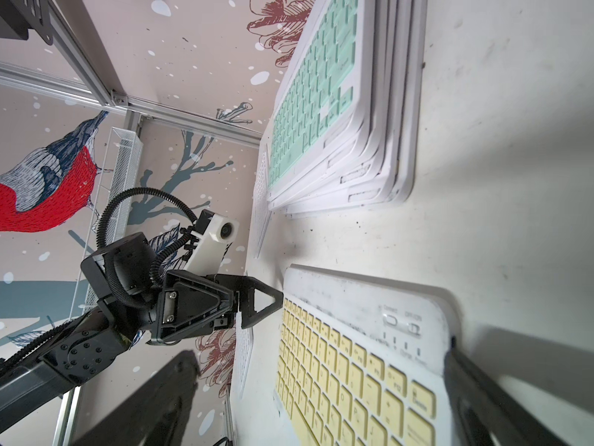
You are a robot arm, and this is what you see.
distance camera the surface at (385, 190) approx. 13.8 centimetres
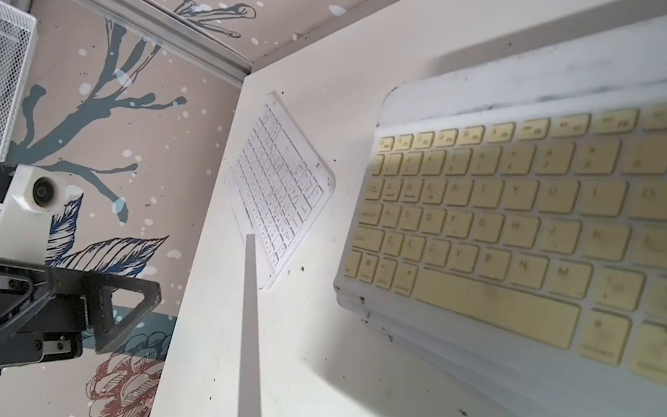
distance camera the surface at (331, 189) approx. 41.6 centimetres
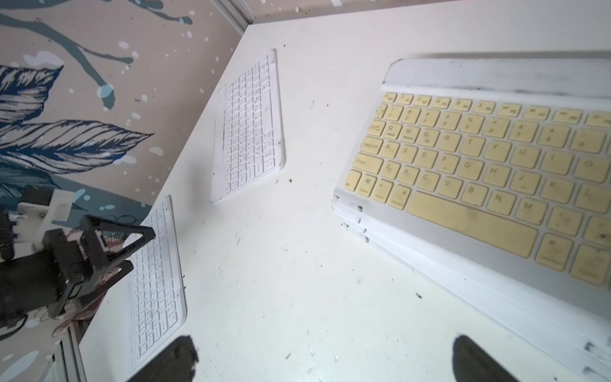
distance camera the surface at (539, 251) approx. 15.2 centimetres
